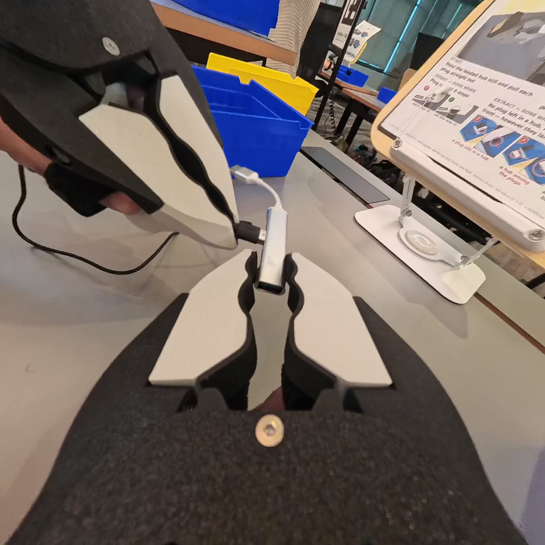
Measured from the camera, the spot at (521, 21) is 27.1 centimeters away.
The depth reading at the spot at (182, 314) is 8.3 centimeters.
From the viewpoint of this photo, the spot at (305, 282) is 10.1 centimeters away.
